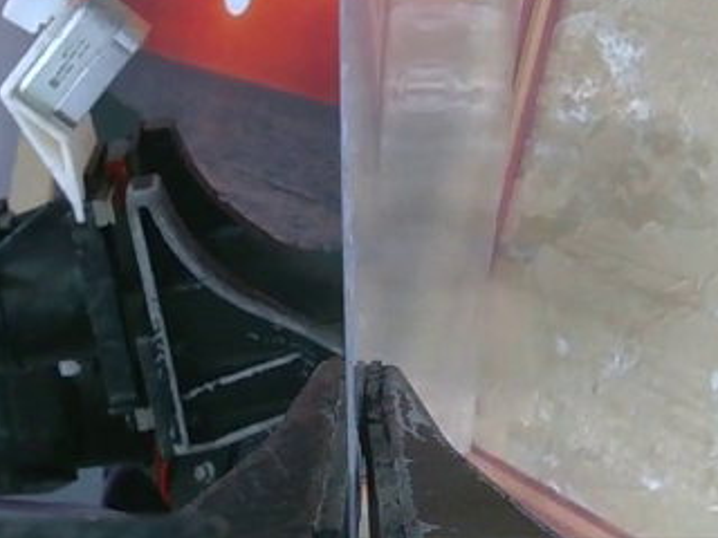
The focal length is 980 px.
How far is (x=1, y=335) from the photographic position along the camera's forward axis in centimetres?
34.5

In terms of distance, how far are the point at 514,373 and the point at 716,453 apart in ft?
0.34

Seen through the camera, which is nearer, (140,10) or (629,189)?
(629,189)

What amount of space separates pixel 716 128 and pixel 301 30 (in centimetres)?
26.8

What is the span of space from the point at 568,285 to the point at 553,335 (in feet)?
0.08

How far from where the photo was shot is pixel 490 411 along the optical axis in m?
0.47

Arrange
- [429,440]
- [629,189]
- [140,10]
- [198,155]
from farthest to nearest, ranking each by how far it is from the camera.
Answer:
[140,10], [198,155], [629,189], [429,440]

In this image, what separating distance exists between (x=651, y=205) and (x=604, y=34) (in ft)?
0.26

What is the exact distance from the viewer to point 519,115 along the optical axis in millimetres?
459

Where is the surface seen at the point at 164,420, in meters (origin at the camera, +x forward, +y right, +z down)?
(0.341, -0.067, 0.052)

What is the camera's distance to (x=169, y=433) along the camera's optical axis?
13.46 inches

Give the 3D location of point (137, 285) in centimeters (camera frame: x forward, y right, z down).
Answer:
(33.6, -7.5, 0.5)

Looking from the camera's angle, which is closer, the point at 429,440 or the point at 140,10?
the point at 429,440

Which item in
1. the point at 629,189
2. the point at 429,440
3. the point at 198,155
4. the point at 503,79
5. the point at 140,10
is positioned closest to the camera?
the point at 429,440

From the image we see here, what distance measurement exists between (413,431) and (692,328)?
0.32 meters

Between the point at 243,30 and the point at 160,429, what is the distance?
13.37 inches

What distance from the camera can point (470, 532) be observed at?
0.08 m

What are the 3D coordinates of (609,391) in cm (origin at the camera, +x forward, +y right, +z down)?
(42.4, 10.9, 5.3)

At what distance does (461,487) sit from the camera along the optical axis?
9.3cm

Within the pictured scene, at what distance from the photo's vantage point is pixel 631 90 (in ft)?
1.36

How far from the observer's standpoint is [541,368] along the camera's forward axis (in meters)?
0.45

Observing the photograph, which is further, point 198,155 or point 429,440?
point 198,155

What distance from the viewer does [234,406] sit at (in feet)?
1.16
